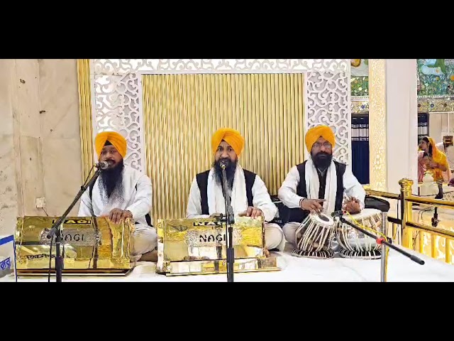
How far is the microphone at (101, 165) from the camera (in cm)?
280.7
